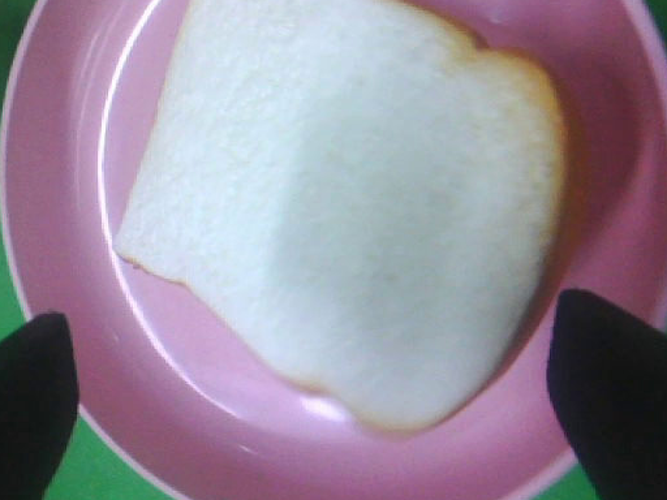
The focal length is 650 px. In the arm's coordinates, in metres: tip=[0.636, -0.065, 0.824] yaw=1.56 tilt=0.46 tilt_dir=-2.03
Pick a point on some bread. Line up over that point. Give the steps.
Bread: pixel (353, 171)
Where the gripper would land: (386, 261)
Gap right in the picture: about -0.010 m
Gap up in the picture: about 0.024 m
Picture right, in the arm's axes = (cos(yaw), sin(yaw)) = (cos(1.56), sin(1.56)) = (0.011, 1.000)
Picture up, in the arm's axes = (-sin(yaw), cos(yaw)) = (-1.000, 0.011)
Move = gap right * picture right + gap up * picture up = -0.010 * (0.011, 1.000) + 0.024 * (-1.000, 0.011) = (-0.024, -0.010) m
New position = tip + move = (0.636, -0.065) + (-0.024, -0.010) = (0.612, -0.075) m
Distance to move = sqrt((-0.024)^2 + (-0.010)^2) = 0.026 m
Already lined up (within 0.02 m)? 0.026 >= 0.02, so no
